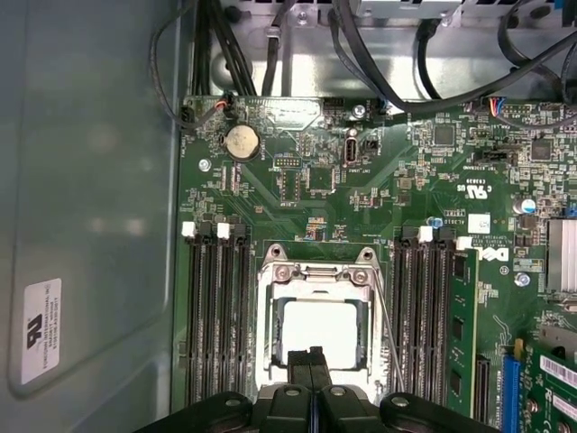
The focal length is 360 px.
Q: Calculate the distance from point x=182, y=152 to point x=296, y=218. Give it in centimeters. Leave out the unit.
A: 8.3
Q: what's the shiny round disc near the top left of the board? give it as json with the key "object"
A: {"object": "coin cell battery"}
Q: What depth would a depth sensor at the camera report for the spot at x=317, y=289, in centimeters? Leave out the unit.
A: 21.1
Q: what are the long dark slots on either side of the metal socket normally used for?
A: holding memory sticks
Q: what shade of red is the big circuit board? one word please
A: green
